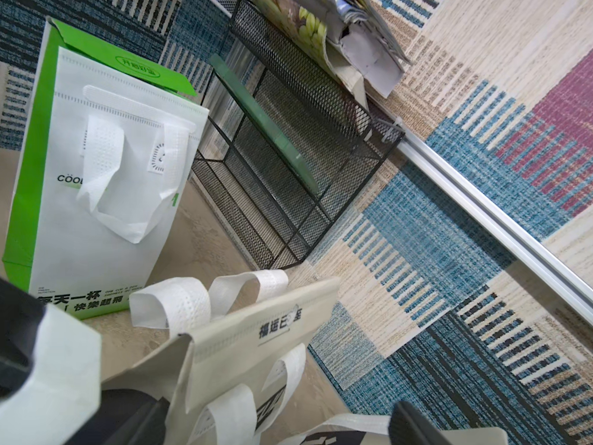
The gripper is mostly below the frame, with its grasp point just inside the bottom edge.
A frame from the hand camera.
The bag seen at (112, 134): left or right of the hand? left
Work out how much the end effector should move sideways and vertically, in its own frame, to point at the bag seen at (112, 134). left 0.136 m, up 0.065 m
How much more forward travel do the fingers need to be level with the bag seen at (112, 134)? 0.191 m
